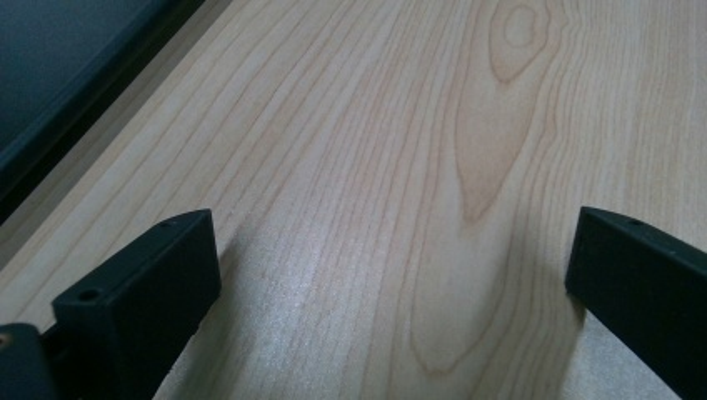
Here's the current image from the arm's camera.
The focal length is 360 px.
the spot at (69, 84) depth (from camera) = 14.5 cm
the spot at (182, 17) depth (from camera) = 17.9 cm
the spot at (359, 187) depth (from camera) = 13.7 cm
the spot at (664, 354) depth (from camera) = 7.3 cm
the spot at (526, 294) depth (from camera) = 11.7 cm
